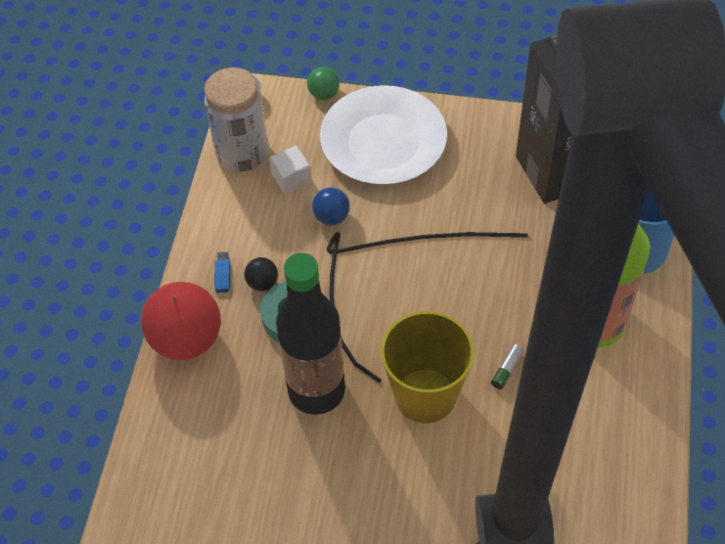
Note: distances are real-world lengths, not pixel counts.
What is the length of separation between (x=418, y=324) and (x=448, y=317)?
33 millimetres

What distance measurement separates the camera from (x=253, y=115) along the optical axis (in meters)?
1.307

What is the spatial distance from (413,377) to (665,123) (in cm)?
76.9

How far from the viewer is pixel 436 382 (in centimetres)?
121.9

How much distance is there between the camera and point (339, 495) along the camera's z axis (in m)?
1.158

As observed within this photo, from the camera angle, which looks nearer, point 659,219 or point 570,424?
point 570,424

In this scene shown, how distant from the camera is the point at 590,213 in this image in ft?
1.801

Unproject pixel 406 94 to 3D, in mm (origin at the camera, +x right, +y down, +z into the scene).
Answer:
(53, -214, 1417)

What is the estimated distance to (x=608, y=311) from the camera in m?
0.646

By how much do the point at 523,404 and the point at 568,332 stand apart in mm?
119

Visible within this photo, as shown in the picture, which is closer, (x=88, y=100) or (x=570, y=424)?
(x=570, y=424)

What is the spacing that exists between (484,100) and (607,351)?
0.368 m

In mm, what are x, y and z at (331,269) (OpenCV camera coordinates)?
(-35, -3, 1298)

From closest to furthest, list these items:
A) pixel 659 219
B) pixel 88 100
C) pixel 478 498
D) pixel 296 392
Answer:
pixel 478 498 < pixel 296 392 < pixel 659 219 < pixel 88 100

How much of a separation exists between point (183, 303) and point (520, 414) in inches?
20.22

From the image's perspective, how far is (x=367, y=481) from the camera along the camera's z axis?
1.165 meters

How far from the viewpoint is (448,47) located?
2588 millimetres

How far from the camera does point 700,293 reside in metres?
2.227

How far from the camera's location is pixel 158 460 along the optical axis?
3.883 ft

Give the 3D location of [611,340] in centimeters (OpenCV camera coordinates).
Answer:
(26.1, 7.2, 123.4)

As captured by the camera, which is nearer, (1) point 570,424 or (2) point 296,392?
(1) point 570,424

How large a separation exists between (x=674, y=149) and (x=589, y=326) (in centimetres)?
18.2

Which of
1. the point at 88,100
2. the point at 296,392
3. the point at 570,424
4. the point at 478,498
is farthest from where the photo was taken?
the point at 88,100
